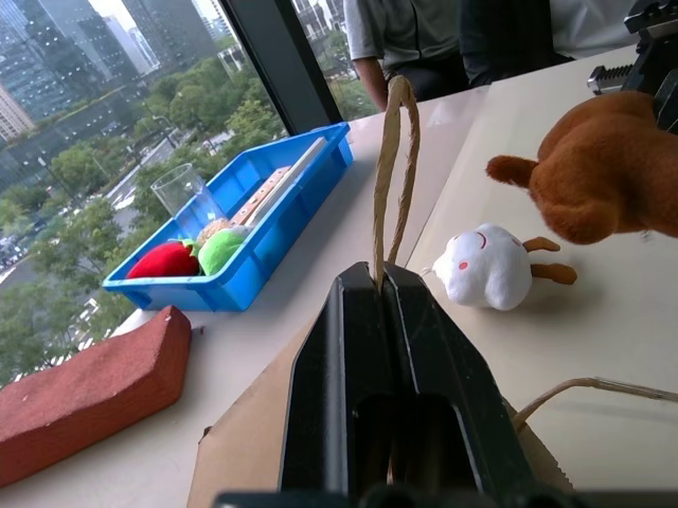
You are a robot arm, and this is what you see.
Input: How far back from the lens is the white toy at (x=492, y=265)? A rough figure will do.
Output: 291 millimeters
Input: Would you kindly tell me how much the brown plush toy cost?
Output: The photo can't show that.
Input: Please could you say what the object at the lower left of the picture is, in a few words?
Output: A reddish, brick-like block
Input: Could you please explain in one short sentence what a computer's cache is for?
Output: A cache keeps frequently used data close at hand so that it can be accessed faster.
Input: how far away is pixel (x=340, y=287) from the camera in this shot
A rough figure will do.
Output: 78 millimeters
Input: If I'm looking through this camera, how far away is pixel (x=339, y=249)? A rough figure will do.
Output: 477 millimeters
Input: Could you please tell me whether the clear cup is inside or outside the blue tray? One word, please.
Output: Inside
